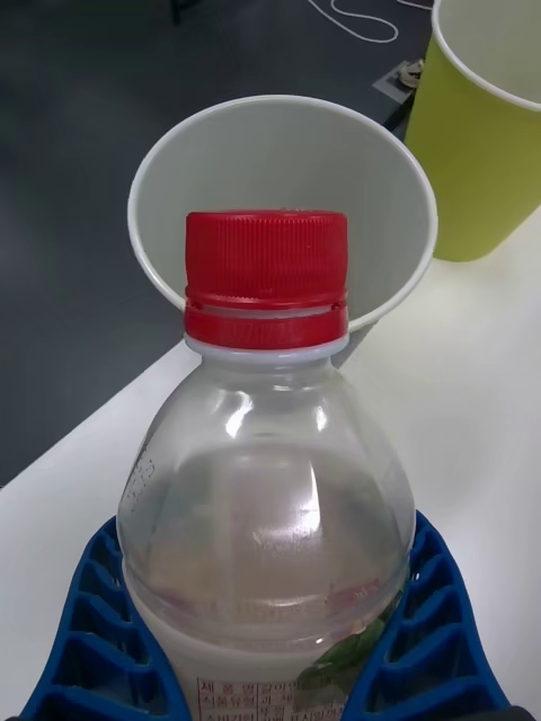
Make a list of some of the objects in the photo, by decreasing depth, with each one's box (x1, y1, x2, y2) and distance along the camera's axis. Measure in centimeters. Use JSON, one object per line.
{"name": "white cable", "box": [308, 0, 431, 44], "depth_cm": 198.4}
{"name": "yellow-green cup", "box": [406, 0, 541, 261], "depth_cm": 38.2}
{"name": "white paper cup", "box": [127, 96, 437, 340], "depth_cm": 36.8}

